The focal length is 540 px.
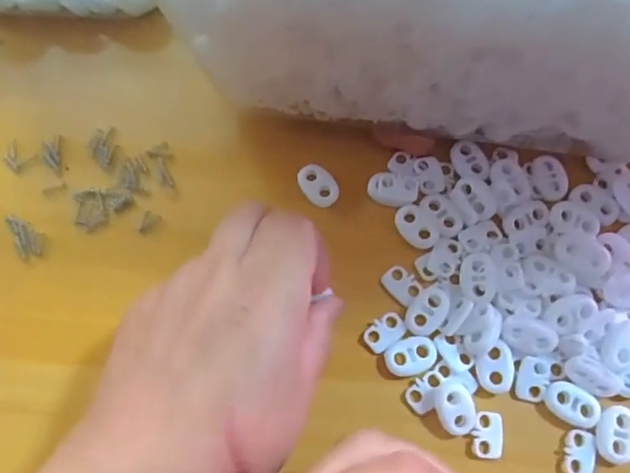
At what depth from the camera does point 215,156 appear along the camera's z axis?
267 millimetres

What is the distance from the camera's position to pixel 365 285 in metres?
0.25

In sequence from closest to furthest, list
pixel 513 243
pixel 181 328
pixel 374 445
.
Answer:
pixel 374 445 < pixel 181 328 < pixel 513 243

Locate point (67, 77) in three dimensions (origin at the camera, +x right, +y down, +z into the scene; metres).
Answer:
(-0.131, -0.084, 0.282)

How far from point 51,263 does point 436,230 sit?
179 mm

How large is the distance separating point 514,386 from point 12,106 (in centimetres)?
27.7

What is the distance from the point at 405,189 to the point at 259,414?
0.13 meters

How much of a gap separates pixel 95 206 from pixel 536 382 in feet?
0.70

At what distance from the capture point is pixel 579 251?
0.23m

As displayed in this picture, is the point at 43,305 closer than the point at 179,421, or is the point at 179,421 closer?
the point at 179,421

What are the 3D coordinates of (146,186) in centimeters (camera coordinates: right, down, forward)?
(-8.2, -2.4, 26.0)

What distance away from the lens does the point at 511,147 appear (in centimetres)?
26.3

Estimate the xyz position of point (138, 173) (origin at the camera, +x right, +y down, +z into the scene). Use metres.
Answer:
(-0.087, -0.031, 0.261)

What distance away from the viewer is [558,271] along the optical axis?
0.23 metres

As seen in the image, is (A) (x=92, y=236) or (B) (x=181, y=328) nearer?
(B) (x=181, y=328)

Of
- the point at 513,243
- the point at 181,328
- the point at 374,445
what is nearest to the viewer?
the point at 374,445

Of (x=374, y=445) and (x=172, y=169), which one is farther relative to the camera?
(x=172, y=169)

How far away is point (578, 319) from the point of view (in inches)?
8.87

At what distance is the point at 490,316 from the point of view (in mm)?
227

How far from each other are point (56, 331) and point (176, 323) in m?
0.10

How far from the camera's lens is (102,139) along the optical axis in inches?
10.56

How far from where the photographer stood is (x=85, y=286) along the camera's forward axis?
0.25 meters
